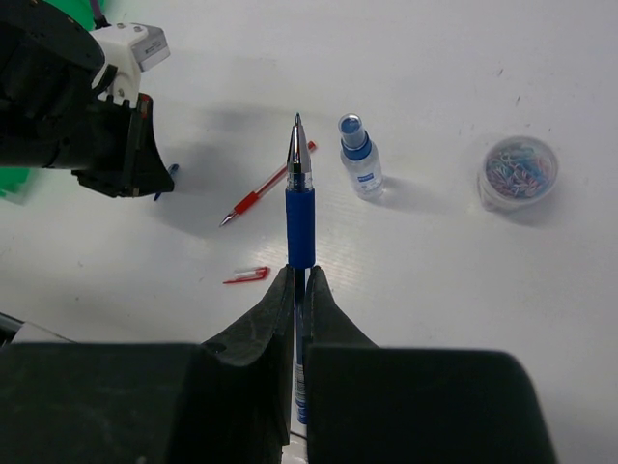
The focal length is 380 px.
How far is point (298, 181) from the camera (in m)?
0.13
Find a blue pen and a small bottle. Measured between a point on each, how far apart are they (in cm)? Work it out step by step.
Blue pen: at (299, 192), depth ≈ 12.8 cm
Small bottle: at (359, 152), depth ≈ 29.4 cm
Offset across the image ≈ 6.1 cm
Depth offset = 29.4 - 12.8 = 16.6 cm
Distance = √(offset across the image² + depth offset²) = √(6.1² + 16.6²) = 17.7 cm
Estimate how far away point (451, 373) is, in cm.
3.2
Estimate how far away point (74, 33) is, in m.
0.25
